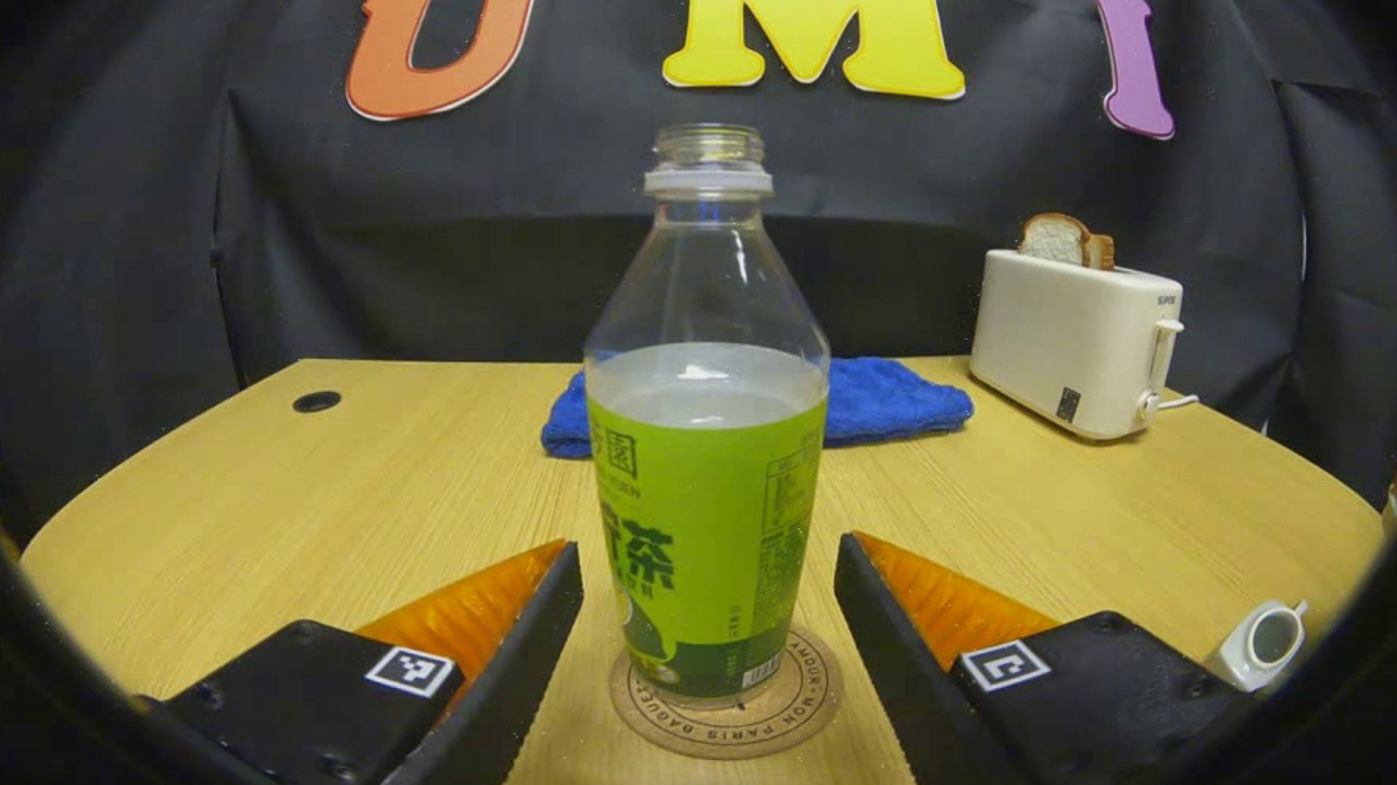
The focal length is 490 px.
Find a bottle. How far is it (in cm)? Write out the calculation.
Position in the image: (707, 348)
Endpoints: (588, 412), (825, 412)
Apparent span = 825 − 588 = 237 px
True span ≈ 5.1 cm
Distance from the camera = focal length × true span / apparent span = 490 × 5.1 / 237 = 10.5 cm
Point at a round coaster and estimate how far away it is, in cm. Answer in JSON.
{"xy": [762, 713], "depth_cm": 12.1}
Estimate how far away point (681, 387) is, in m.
0.097
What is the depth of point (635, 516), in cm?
10.4
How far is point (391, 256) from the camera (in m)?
0.461
